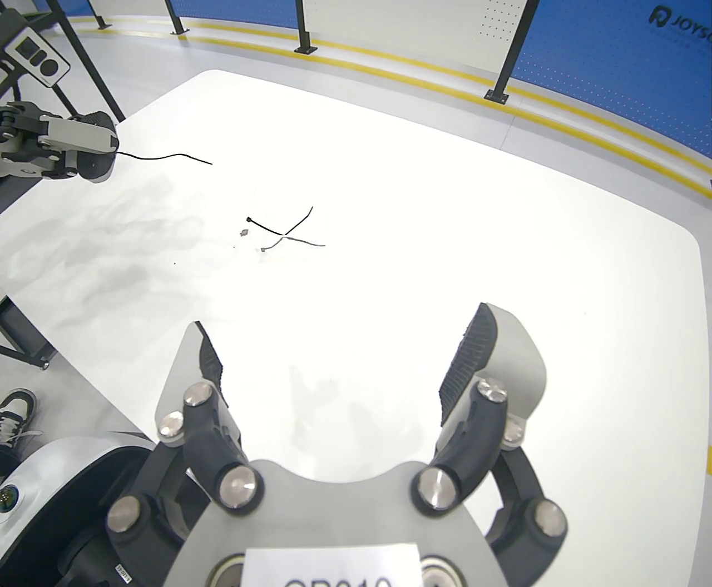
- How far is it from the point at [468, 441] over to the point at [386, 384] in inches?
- Estimated: 8.1 inches.
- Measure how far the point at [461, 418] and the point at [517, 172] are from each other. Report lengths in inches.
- Roughly 18.8 inches in a straight line.
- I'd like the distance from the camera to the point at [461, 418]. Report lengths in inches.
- It's roughly 2.9 inches from the lens.
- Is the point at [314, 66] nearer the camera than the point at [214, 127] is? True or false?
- false
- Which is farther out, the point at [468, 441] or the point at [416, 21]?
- Looks like the point at [416, 21].
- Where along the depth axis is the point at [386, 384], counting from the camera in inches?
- It's about 10.4 inches away.
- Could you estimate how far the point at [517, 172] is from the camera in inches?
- Roughly 16.3 inches.
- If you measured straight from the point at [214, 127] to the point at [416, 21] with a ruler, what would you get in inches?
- It comes to 61.8 inches.
